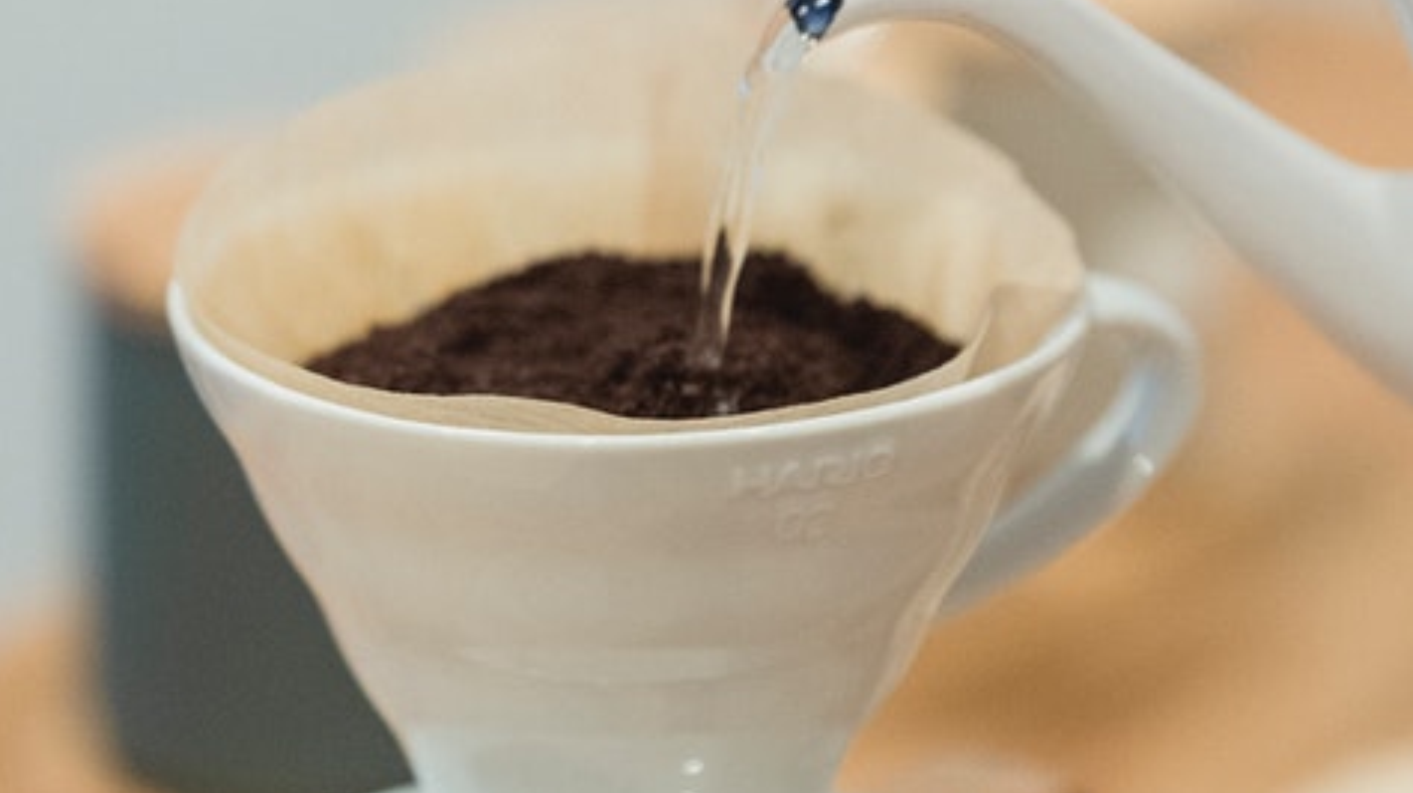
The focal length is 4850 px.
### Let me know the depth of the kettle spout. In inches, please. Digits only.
25.8

